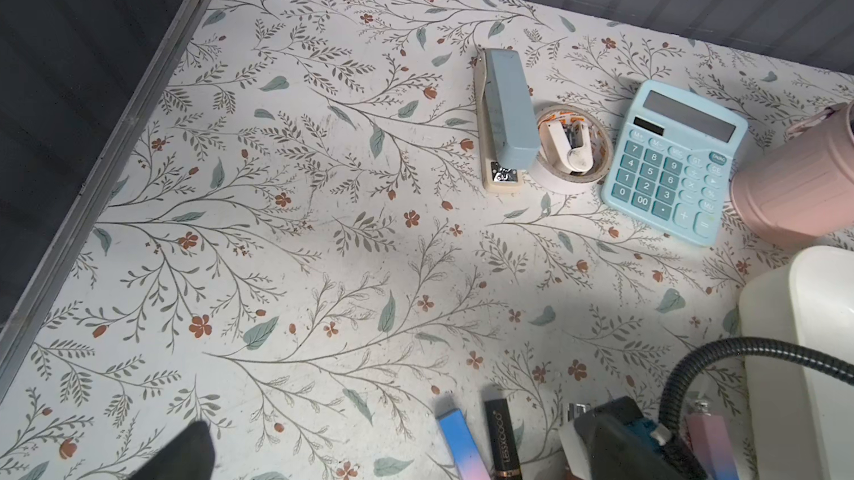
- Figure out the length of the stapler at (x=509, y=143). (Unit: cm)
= 14.2
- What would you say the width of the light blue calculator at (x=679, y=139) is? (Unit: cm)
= 12.1
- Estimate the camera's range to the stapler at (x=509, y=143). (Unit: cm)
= 34.0
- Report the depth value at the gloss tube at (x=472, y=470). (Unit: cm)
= 28.2
